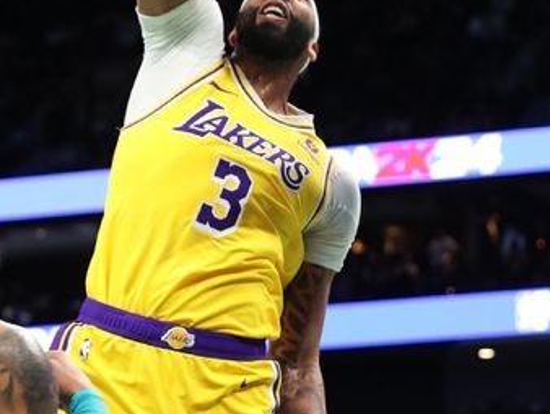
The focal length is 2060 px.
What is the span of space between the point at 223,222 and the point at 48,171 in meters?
20.3

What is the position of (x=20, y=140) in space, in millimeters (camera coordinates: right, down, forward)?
(-3373, -871, 27158)

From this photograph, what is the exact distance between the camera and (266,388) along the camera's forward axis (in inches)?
230

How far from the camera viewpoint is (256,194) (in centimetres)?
586

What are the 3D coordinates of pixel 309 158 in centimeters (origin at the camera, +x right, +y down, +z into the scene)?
(10, -14, 600)

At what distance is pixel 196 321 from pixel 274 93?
80 centimetres

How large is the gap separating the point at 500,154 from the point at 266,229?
59.0 ft

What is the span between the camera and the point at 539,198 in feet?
87.2

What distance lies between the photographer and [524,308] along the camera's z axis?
77.6 ft

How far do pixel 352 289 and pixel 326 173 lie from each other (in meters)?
18.6

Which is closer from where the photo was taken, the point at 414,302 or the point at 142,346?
the point at 142,346

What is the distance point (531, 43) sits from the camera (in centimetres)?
2605

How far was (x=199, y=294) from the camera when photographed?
18.8ft

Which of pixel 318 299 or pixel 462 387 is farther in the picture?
pixel 462 387

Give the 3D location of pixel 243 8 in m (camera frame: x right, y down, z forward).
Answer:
(-0.09, -0.59, 6.08)

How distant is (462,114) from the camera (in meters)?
24.5

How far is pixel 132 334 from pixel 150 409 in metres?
0.22

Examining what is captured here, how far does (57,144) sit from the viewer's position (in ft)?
89.2

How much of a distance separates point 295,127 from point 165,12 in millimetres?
516

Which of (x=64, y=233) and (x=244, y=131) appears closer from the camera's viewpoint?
(x=244, y=131)

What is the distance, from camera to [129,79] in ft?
93.2
